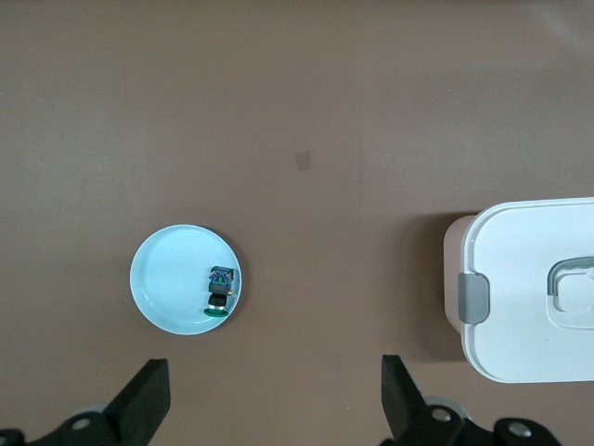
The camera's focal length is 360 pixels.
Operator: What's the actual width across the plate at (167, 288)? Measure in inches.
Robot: 7 in.
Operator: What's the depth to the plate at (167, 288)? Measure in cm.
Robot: 61 cm.
